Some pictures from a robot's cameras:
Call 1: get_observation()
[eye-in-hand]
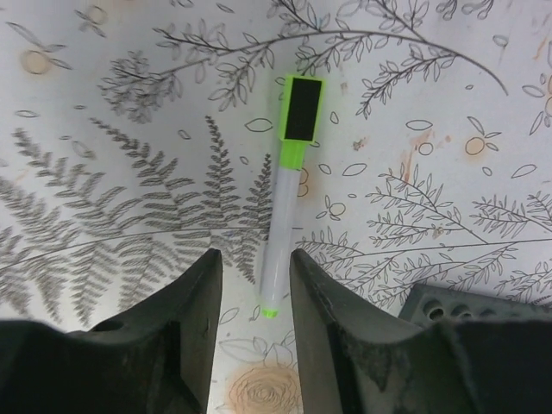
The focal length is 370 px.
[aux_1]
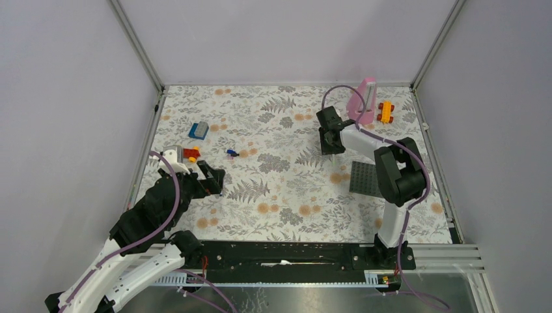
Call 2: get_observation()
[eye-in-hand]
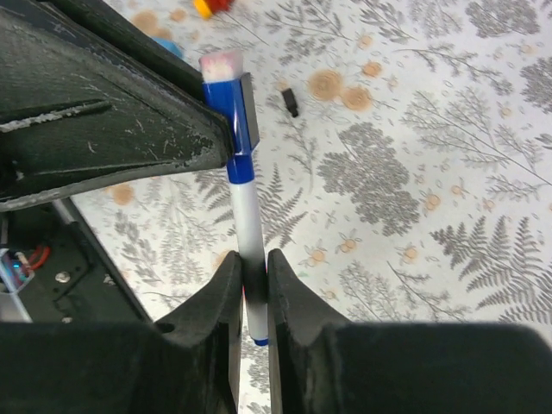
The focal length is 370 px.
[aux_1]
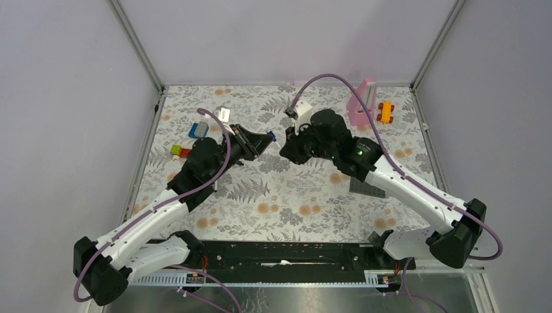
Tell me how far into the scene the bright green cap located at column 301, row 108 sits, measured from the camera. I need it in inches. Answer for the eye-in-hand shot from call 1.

About 5.4 in.

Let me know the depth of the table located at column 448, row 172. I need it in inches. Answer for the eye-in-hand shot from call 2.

About 15.5 in.

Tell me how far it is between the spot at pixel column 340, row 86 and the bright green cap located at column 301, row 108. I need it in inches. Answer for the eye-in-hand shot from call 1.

About 0.9 in.

